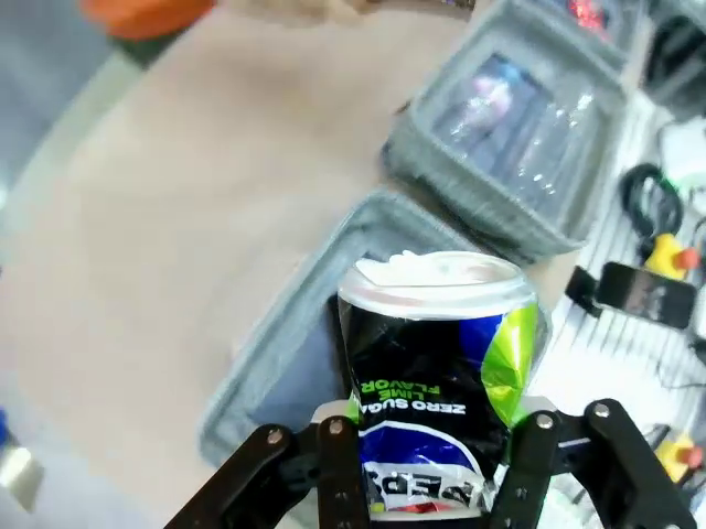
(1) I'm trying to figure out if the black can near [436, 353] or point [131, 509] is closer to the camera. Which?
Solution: the black can near [436, 353]
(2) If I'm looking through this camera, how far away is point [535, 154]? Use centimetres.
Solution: 45.1cm
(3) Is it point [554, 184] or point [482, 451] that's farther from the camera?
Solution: point [554, 184]
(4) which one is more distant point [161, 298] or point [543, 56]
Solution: point [543, 56]
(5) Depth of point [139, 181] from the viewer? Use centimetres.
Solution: 41.2cm
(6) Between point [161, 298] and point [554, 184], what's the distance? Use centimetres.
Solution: 47.5cm
